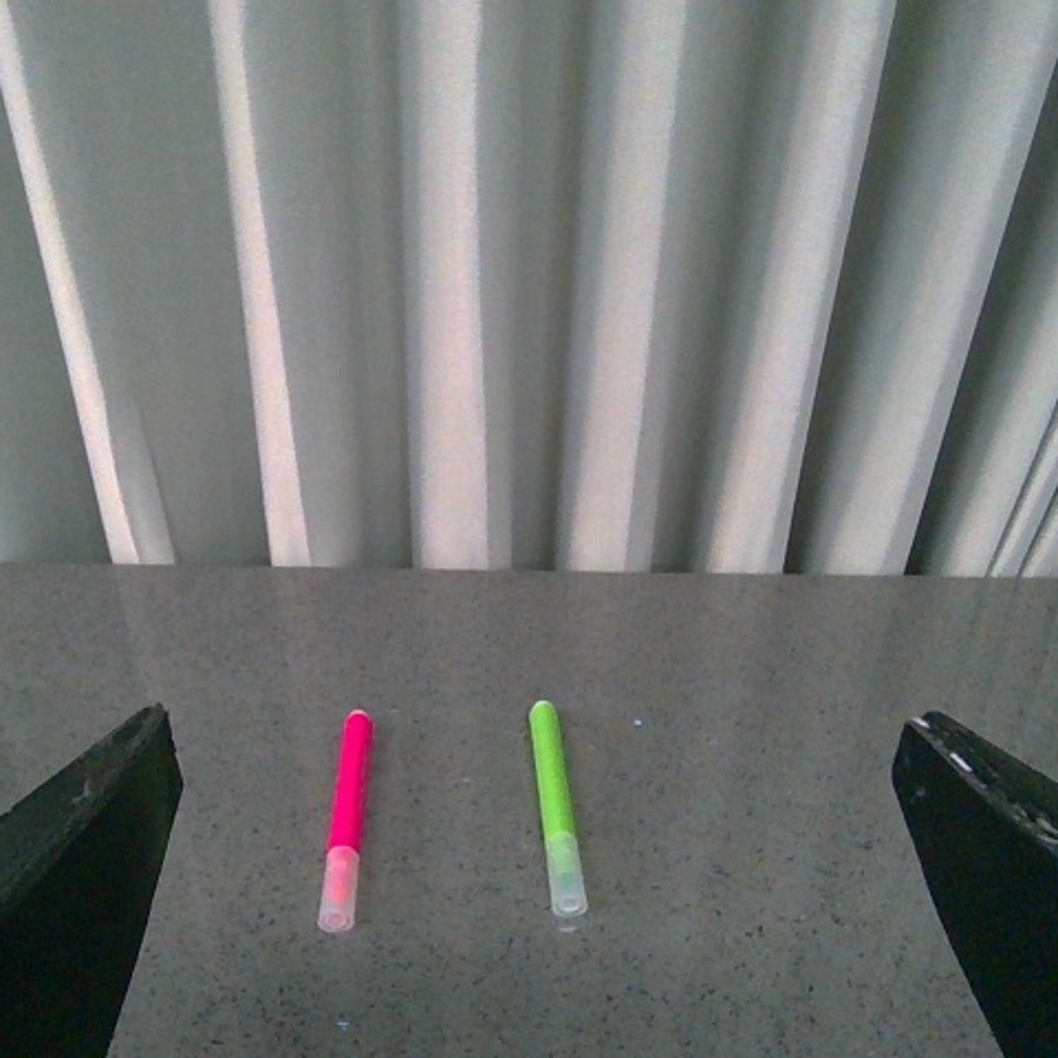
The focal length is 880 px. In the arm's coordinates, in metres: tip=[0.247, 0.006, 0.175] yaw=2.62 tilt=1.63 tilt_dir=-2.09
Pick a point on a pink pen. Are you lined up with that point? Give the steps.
Pink pen: pixel (342, 818)
Going straight down, the gripper lands: below the image
Offset right in the image ≈ -0.068 m
Offset up in the image ≈ 0.246 m
Image right, in the arm's axes = (cos(yaw), sin(yaw)) = (cos(2.62), sin(2.62)) = (-0.867, 0.498)
Image up, in the arm's axes = (-sin(yaw), cos(yaw)) = (-0.498, -0.867)
Move = offset right * image right + offset up * image up = -0.068 * (-0.867, 0.498) + 0.246 * (-0.498, -0.867) = (-0.064, -0.247) m
New position = tip + move = (0.247, 0.006) + (-0.064, -0.247) = (0.183, -0.241) m
Length of the move = sqrt((-0.064)^2 + (-0.247)^2) = 0.255 m
Lined up (within 0.02 m)? 0.255 >= 0.02, so no
